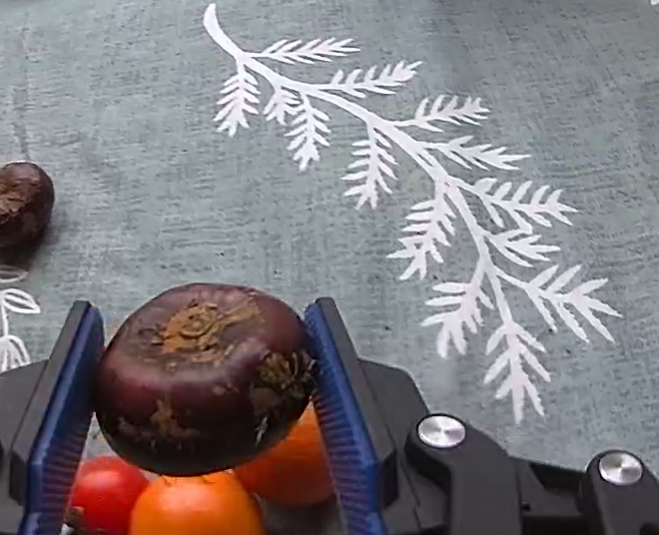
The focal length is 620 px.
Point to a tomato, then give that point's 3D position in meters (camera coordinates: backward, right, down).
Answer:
[110,499], at (-0.157, -0.058, 0.068)

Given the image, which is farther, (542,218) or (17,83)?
(17,83)

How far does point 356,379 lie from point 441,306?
11.4 centimetres

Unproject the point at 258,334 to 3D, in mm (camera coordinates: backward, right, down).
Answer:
(-106, -12, 12)

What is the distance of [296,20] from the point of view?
1.007 ft

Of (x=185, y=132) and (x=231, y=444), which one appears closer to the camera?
(x=231, y=444)

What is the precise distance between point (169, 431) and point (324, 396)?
2.7 centimetres

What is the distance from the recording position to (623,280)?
0.661 ft

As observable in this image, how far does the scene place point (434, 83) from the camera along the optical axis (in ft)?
0.875

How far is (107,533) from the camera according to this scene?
155mm

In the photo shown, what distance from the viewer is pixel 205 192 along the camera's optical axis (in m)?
0.248

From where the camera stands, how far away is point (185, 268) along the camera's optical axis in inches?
8.88

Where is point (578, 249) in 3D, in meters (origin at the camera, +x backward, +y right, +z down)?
(-0.209, 0.090, -0.004)

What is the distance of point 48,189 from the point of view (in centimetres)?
23.6

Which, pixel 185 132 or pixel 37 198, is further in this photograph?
pixel 185 132

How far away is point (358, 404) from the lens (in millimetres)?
91

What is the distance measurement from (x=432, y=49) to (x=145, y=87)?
0.147 m

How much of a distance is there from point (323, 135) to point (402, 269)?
0.075 m

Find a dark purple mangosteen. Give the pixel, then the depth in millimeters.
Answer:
[205, 379], 97 millimeters
